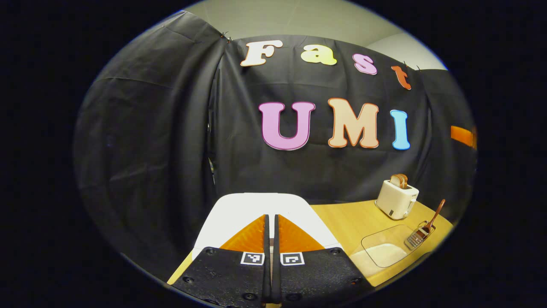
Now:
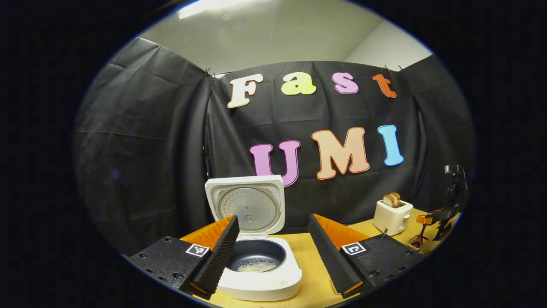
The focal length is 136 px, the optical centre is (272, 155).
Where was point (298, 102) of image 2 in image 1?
[316, 69]
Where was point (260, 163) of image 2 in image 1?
[268, 121]
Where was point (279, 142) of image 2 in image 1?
[293, 102]
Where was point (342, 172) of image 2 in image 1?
[353, 143]
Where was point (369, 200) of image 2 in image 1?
[373, 180]
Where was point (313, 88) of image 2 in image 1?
[334, 60]
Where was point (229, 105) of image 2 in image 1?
[242, 63]
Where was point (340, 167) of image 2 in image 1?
[351, 138]
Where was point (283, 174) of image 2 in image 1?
[292, 135]
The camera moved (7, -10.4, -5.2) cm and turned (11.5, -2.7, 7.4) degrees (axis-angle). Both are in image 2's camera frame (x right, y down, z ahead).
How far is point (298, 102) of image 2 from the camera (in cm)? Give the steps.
Same point in image 1: (316, 69)
Lens distortion: too large to triangulate
Depth by eye ≈ 76.8 cm
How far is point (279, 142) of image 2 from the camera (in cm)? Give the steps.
Same point in image 1: (293, 102)
Lens distortion: too large to triangulate
Depth by eye ≈ 77.5 cm
